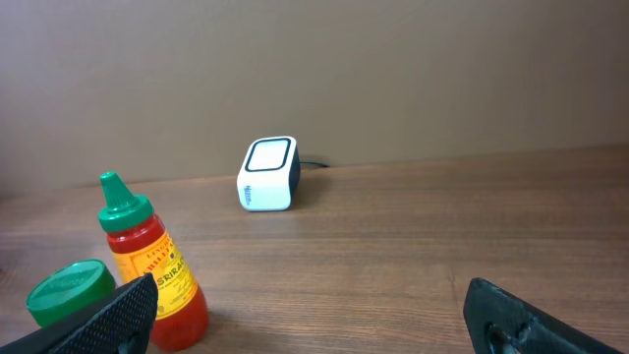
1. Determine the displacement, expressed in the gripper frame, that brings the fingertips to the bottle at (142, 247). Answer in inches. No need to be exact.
It's 6 in to the left, 4 in down and 6 in forward.
